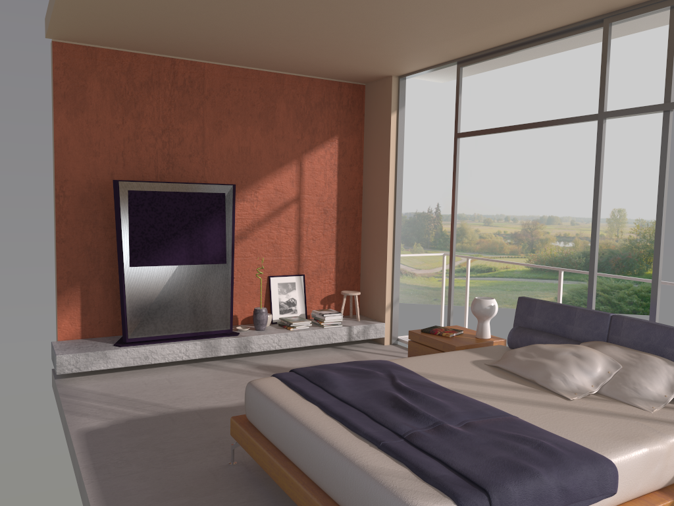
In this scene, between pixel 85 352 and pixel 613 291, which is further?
pixel 613 291

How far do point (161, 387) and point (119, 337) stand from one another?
1026 mm

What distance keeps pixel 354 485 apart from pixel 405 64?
481 centimetres

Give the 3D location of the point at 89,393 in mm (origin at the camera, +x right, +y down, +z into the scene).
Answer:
(-2142, 1209, 5045)

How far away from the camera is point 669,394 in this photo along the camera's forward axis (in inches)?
131

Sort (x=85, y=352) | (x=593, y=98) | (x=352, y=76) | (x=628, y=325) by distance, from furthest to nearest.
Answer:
(x=593, y=98), (x=352, y=76), (x=85, y=352), (x=628, y=325)

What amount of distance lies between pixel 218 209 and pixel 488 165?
1862 centimetres

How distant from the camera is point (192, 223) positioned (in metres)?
5.88

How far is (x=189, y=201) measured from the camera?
5861 mm

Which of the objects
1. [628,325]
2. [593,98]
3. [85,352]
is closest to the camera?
[628,325]

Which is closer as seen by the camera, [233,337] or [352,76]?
[233,337]

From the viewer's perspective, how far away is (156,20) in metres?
4.86

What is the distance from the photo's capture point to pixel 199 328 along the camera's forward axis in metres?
5.93

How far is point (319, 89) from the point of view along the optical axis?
692 centimetres

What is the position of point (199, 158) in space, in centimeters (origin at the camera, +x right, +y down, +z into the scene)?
(-148, -102, 628)

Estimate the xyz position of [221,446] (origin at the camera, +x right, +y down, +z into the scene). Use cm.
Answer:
(-79, 133, 401)

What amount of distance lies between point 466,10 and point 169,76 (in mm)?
3167

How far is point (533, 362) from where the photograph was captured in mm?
3776

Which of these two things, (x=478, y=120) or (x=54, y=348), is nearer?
(x=54, y=348)

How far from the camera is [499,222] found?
2303 centimetres

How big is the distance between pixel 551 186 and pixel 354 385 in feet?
69.1

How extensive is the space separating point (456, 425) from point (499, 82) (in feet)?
71.7

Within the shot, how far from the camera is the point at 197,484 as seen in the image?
346cm
